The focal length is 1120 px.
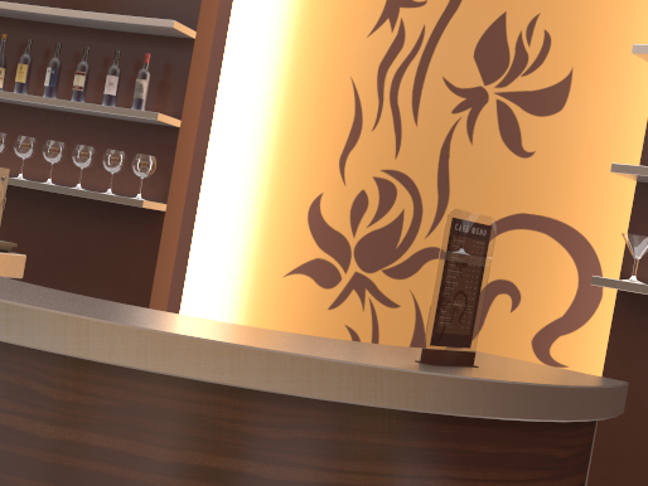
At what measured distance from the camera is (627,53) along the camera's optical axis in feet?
17.3

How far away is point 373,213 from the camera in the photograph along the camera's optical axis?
582 cm

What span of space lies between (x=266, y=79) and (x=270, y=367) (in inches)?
148

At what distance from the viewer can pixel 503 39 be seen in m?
5.56

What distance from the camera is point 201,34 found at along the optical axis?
18.2 ft

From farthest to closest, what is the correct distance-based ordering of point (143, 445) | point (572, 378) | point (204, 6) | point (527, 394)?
point (204, 6) → point (572, 378) → point (527, 394) → point (143, 445)

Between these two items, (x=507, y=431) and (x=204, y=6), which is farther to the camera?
(x=204, y=6)

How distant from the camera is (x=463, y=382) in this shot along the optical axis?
9.26 feet

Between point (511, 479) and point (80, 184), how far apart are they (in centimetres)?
312

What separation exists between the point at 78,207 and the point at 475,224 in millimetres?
3048

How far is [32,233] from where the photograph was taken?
5677 mm

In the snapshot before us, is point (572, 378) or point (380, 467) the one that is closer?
point (380, 467)

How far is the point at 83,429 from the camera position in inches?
105

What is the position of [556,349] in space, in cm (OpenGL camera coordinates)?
(107, -49, -532)

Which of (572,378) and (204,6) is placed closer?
(572,378)

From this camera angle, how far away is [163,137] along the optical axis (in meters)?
5.51

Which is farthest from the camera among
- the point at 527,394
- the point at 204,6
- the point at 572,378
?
the point at 204,6

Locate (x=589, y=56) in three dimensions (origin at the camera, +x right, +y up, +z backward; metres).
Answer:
(1.23, 0.87, -5.36)

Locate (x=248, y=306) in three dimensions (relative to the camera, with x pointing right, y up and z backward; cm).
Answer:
(-41, -35, -613)

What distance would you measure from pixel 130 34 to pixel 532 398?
3355 mm

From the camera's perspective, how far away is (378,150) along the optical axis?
584 centimetres

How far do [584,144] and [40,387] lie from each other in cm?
337

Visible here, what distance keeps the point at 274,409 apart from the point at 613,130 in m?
3.10
